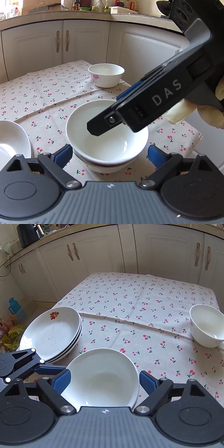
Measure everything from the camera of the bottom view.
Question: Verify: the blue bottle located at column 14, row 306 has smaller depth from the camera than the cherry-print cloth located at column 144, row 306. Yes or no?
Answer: no

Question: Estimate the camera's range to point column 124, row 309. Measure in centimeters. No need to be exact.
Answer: Estimated at 36 centimeters.

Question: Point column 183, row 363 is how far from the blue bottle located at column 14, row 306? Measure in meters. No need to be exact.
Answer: 1.78 meters or so.

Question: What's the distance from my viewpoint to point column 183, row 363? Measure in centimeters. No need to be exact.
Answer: Approximately 22 centimeters.

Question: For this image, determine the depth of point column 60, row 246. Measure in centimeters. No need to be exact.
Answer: 74 centimeters.

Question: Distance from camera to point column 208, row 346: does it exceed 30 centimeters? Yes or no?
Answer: no

